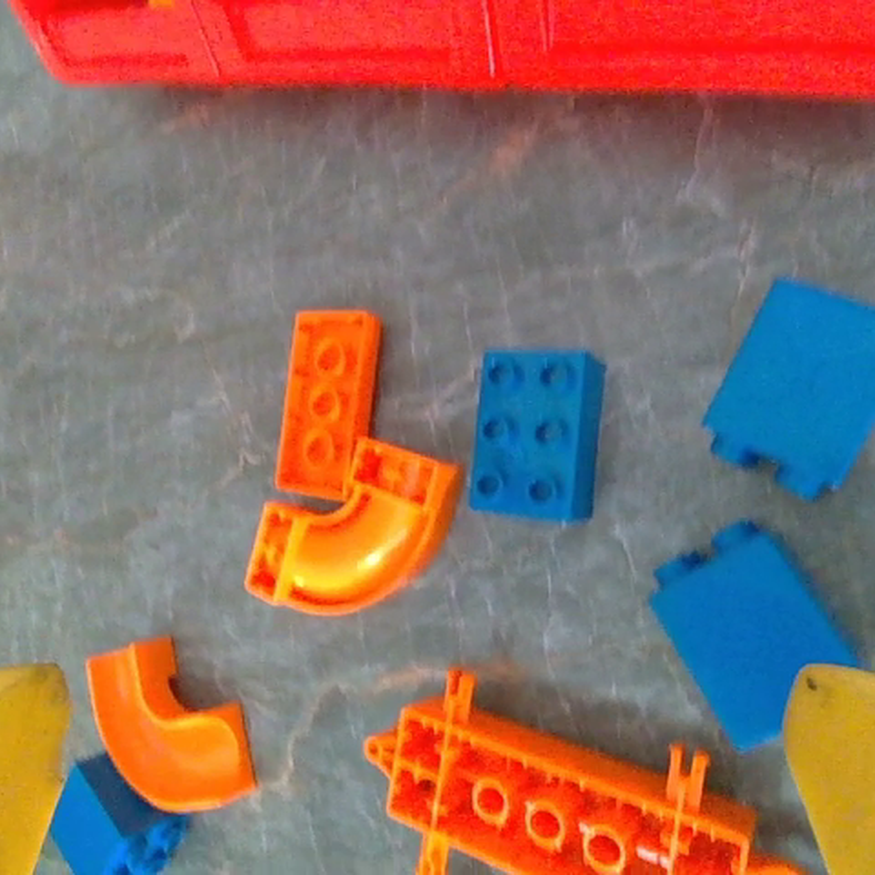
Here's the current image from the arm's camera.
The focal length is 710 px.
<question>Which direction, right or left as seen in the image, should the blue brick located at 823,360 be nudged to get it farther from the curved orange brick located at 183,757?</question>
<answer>right</answer>
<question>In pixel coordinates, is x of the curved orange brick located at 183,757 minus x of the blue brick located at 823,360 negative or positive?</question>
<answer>negative</answer>
